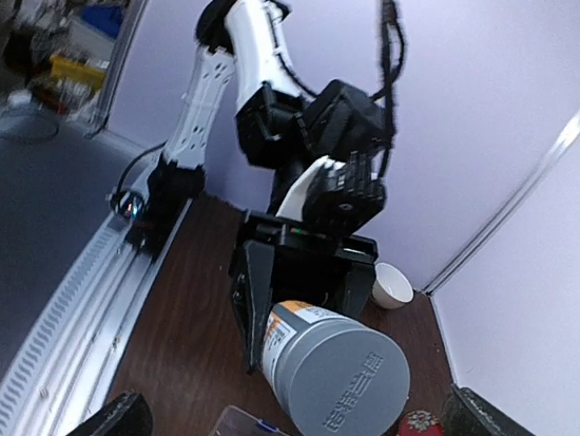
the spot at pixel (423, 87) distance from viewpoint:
693 mm
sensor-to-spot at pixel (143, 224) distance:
611 mm
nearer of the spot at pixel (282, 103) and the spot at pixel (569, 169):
the spot at pixel (282, 103)
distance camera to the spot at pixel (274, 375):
140 mm
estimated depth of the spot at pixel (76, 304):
442 mm
